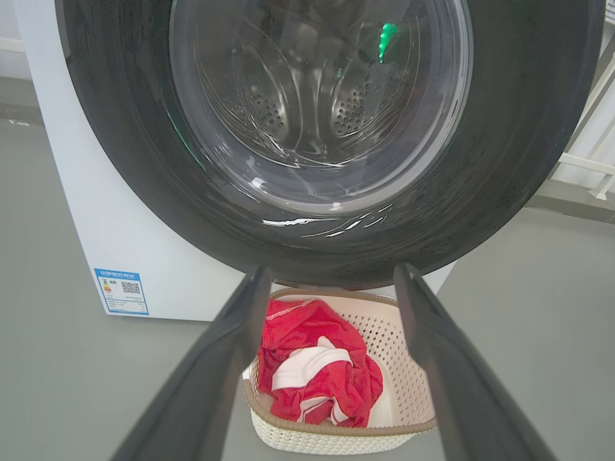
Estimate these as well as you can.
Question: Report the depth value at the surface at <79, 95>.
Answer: 13.8 in

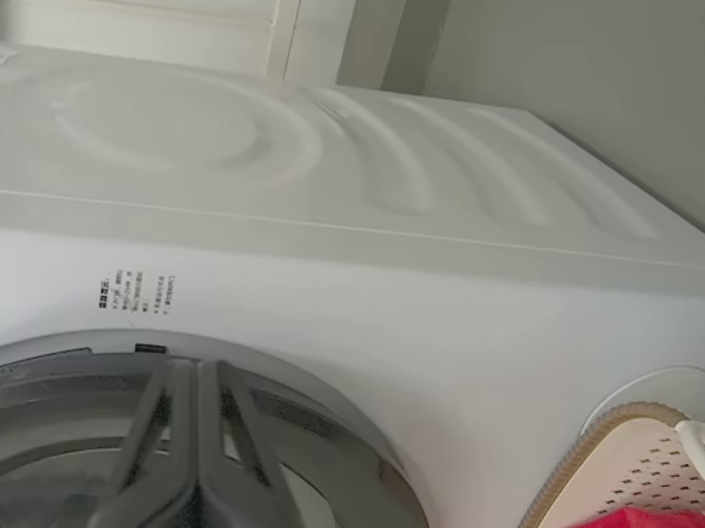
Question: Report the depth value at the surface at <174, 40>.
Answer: 53.2 in

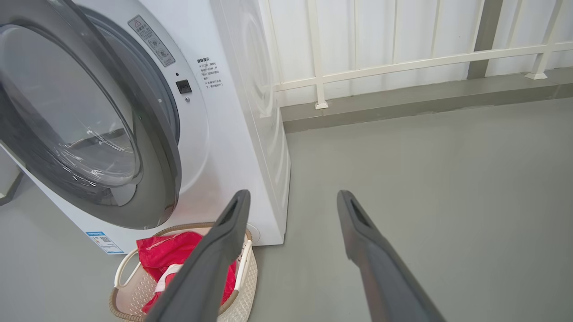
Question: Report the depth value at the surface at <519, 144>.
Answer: 32.7 in

